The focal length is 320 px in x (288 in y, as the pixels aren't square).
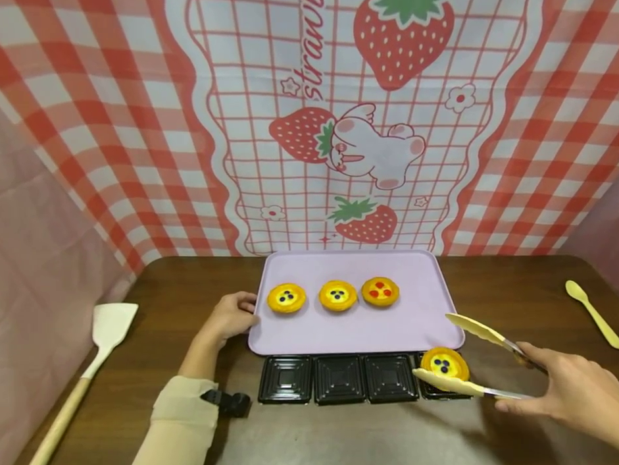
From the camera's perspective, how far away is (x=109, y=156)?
0.553 meters

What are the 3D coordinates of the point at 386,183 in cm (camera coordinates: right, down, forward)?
(13.9, -9.8, 56.2)

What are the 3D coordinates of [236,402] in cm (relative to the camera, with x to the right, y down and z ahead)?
(-10.0, 26.5, 46.0)

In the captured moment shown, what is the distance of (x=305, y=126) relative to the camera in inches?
19.27

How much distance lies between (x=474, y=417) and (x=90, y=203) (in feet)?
2.308

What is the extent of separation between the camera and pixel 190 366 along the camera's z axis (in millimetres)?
451

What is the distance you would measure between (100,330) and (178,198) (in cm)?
27.7

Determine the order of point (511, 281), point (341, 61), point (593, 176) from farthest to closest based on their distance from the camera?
point (511, 281)
point (593, 176)
point (341, 61)

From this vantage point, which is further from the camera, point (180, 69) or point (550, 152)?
point (550, 152)

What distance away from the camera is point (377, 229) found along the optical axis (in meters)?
0.661

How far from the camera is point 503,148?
52.0 centimetres

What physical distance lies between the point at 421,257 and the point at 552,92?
0.402 m

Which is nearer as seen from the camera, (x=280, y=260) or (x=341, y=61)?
(x=341, y=61)

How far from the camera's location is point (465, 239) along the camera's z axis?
67.4 centimetres

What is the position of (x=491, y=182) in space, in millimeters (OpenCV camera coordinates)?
(345, -106, 569)

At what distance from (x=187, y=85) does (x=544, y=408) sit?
0.631 metres

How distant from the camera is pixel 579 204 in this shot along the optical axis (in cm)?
58.1

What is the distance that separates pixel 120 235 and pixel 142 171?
6.00 inches

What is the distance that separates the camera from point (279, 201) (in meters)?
0.613

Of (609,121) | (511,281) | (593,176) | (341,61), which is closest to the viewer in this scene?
(341,61)

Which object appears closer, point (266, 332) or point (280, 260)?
point (266, 332)

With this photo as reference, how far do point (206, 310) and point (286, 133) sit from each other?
0.399m

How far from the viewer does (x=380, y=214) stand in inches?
24.77
